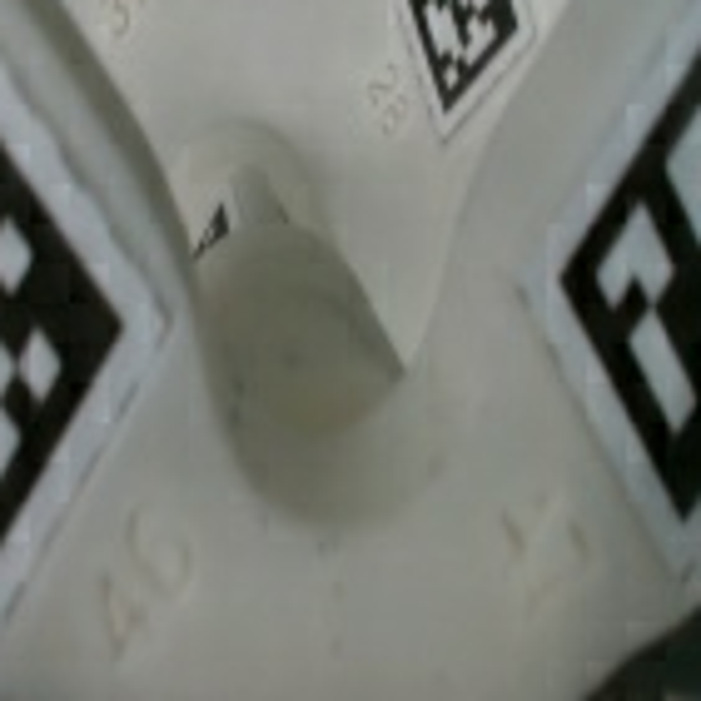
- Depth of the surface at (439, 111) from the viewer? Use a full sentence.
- In camera coordinates, the surface at (439, 111) has a depth of 15.0 centimetres.
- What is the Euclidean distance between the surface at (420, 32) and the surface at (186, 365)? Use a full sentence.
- Going straight from the surface at (420, 32) to the surface at (186, 365) covers 10.2 centimetres.
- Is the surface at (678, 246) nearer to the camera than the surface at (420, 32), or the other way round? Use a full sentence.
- In the comparison between the surface at (420, 32) and the surface at (678, 246), the closer to the camera is the surface at (678, 246).
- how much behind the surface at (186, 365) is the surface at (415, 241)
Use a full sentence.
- Measured from the camera, the surface at (415, 241) sits behind the surface at (186, 365) by 9.9 centimetres.
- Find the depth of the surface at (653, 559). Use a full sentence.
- The range from the camera to the surface at (653, 559) is 6.4 centimetres.
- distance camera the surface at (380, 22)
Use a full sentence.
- Along the camera's viewing axis, the surface at (380, 22) is 14.5 centimetres out.
